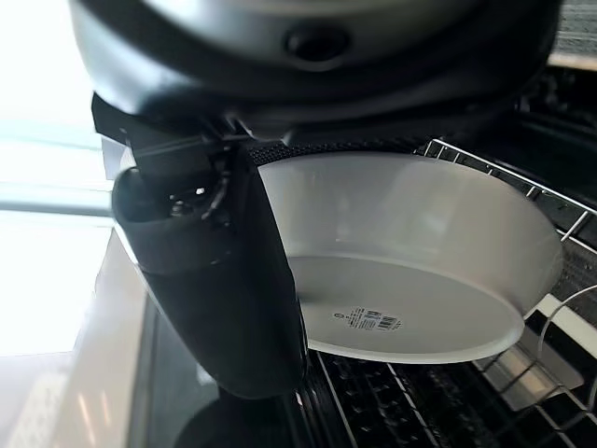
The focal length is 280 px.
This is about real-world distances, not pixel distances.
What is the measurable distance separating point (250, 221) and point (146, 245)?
2.2 cm

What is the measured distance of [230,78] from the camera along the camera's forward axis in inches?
1.82

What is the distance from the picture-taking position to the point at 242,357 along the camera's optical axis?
81mm

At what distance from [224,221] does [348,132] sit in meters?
0.031

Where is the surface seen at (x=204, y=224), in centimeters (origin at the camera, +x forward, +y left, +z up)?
(5.8, 1.9, 0.2)

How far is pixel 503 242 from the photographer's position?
0.114m

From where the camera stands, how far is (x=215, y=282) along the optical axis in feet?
0.211

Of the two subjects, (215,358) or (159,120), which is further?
(215,358)

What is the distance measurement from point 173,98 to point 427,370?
45.1 cm

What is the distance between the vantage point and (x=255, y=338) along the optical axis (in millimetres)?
77

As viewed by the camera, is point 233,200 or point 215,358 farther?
point 215,358

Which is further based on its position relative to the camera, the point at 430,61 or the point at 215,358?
the point at 215,358

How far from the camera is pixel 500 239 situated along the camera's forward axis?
11.4 centimetres

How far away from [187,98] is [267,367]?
74 mm

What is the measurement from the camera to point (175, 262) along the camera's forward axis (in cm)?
6.0

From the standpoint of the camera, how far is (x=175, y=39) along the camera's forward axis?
0.043m

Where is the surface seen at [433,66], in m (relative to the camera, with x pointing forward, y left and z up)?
(0.046, -0.022, 0.027)

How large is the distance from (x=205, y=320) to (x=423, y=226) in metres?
0.083

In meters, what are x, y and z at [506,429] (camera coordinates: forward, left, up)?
(0.327, -0.246, -0.230)

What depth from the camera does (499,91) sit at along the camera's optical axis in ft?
0.168
